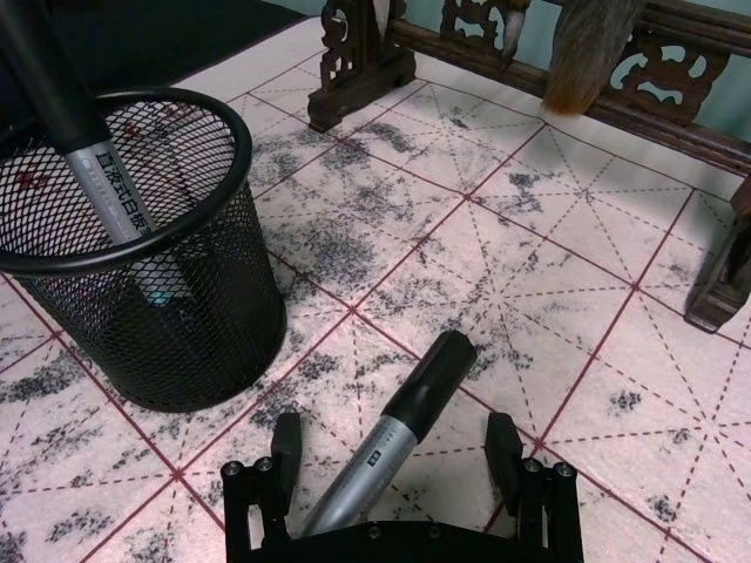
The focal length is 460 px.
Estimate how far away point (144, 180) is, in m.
0.19
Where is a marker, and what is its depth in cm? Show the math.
Location: (413, 400)
Endpoints: (373, 428), (408, 455)
Apparent size = sqrt((408 - 373)^2 + (455 - 428)^2) = 44 px
Actual size: about 1.6 cm
Distance from the camera = focal length * actual size / apparent size = 460 * 1.6 / 44 = 16.7 cm
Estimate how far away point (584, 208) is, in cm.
26.5
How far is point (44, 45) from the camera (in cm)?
14.0
